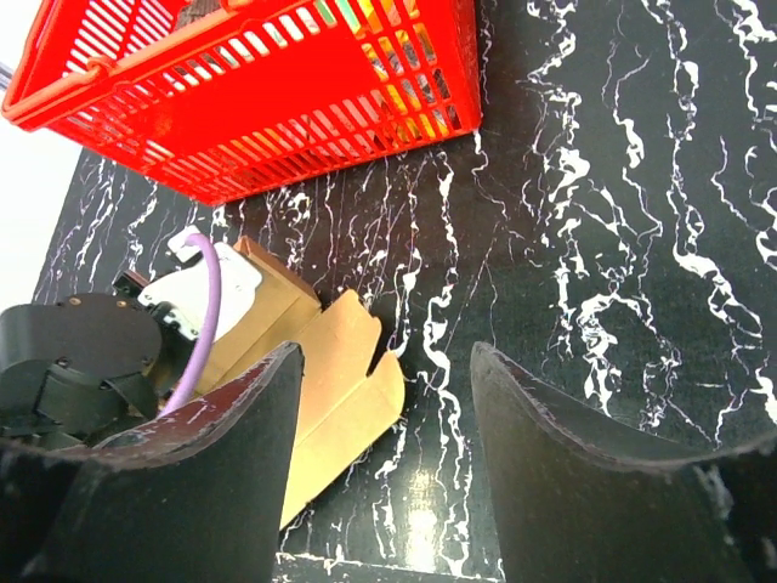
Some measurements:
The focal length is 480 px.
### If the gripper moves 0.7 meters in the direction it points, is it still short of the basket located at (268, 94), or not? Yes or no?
No.

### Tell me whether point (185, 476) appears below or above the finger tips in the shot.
Below.

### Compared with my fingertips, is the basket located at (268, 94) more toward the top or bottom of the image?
Top.

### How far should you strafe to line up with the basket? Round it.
Left 0.11 meters.

